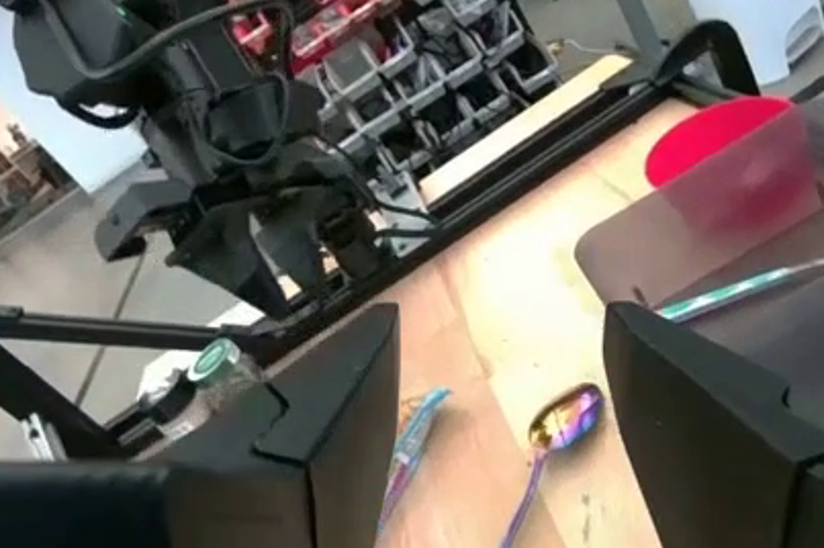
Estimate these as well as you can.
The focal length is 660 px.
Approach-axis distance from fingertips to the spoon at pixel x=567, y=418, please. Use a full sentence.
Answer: Only counting the approach direction, the spoon at pixel x=567, y=418 is forward of the fingertip plane by 264 millimetres.
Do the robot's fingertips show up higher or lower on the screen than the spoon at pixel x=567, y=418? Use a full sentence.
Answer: In the 2D image, the robot's fingertips appear higher than the spoon at pixel x=567, y=418.
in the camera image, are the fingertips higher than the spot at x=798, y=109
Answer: No.
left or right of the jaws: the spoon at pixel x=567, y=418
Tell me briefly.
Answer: The spoon at pixel x=567, y=418 lies to the gripper's right.
